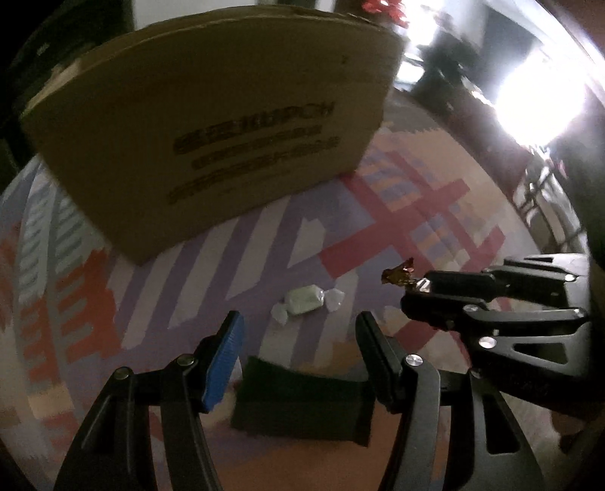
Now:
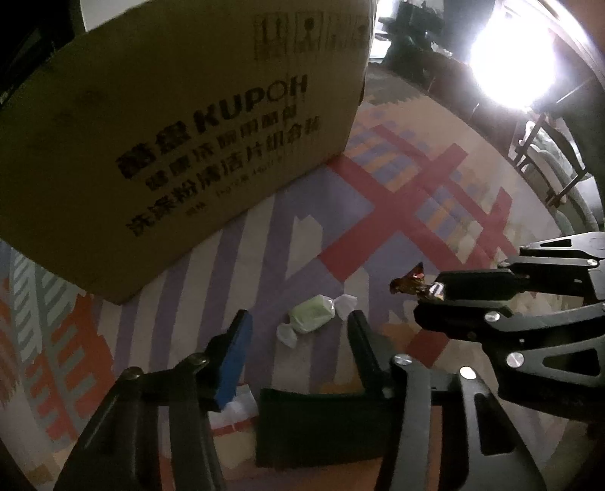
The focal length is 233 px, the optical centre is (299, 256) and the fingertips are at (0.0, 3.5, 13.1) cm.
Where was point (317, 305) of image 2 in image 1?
[310, 293]
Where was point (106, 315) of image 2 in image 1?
[118, 273]
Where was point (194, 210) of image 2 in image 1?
[221, 193]
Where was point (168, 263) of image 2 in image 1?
[187, 235]
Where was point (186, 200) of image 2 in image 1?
[217, 184]
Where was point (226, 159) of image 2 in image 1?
[257, 158]
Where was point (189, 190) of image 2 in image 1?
[222, 176]
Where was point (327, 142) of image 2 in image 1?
[342, 159]
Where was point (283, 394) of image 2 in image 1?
[268, 366]
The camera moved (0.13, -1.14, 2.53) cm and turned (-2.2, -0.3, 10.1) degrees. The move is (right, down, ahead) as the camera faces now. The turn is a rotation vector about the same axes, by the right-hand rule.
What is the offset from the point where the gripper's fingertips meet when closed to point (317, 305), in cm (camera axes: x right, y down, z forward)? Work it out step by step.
Match in image 1: (310, 293)
Lens distortion: small
Corrected for the turn = (310, 293) rotated by (2.2, 0.3, -10.1) degrees = (317, 281)
Parallax in y = 281 - 305 = -24 px
Pixels from centre = 281 - 256 = 25 px
Depth = (focal length * move down - pixels from centre * move ahead) / parallax = (233 * (-1.14) - 25 * 2.53) / (-24) = (-265.62 - 63.25) / (-24) = -328.87 / (-24) = 13.7 cm
Right of the camera = (x - centre x) * depth / focal length = (317 - 299) * 13.7 / 233 = 1.1 cm
Down from the camera = (y - centre y) * depth / focal length = (305 - 256) * 13.7 / 233 = 2.9 cm
Offset = (right, down, depth) - fingertips = (1.1, 2.9, 13.7) - (0.0, 3.5, 13.1) = (1.1, -0.6, 0.6) cm
Would closing now pinch that exact spot? maybe
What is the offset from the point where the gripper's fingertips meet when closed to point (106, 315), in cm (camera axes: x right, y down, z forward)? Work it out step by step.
Match in image 1: (118, 273)
Lens distortion: too large to triangulate
Estimated depth ~ 13.0 cm
Right of the camera ~ -15.1 cm
Down from the camera ~ 4.6 cm
Offset = (right, down, depth) - fingertips = (-15.1, 4.6, 13.0) - (0.0, 3.5, 13.1) = (-15.1, 1.1, -0.1) cm
Would closing now pinch that exact spot? no
